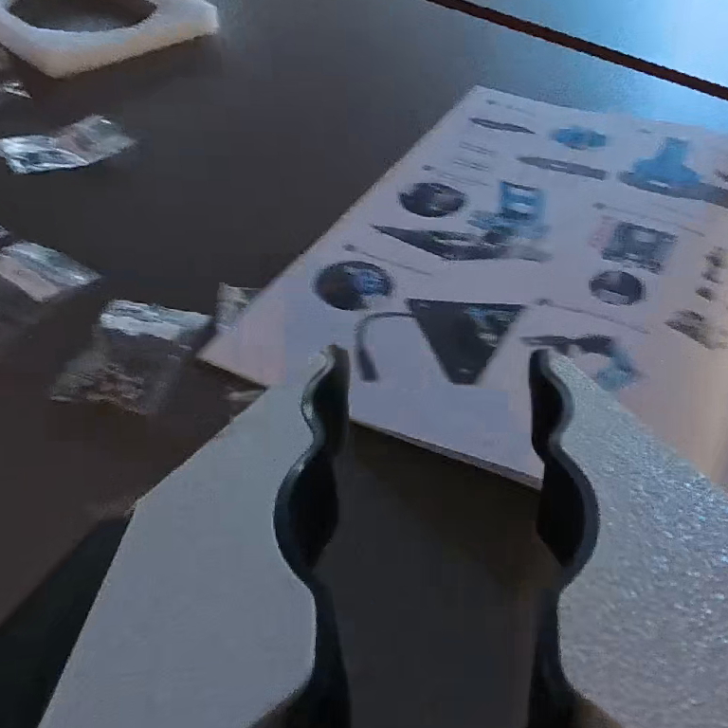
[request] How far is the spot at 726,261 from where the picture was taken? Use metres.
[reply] 0.356 metres
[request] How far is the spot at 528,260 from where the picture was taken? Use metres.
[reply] 0.357 metres
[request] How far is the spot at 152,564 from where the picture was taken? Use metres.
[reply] 0.088 metres
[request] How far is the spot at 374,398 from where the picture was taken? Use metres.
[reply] 0.297 metres
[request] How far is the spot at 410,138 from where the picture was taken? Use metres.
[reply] 0.444 metres
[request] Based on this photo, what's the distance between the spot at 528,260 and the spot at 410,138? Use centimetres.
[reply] 12.7 centimetres
